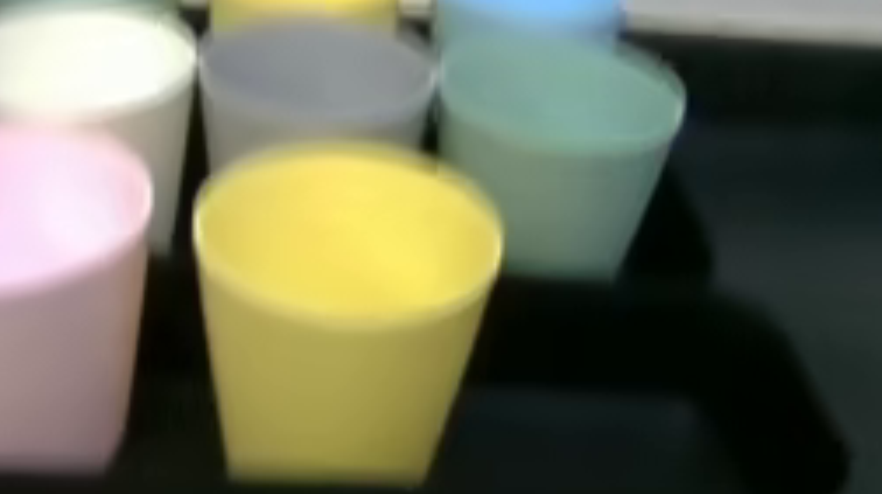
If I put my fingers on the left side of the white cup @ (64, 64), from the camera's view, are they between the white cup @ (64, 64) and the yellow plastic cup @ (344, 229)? no
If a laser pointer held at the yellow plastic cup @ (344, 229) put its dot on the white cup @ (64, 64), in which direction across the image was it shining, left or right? left
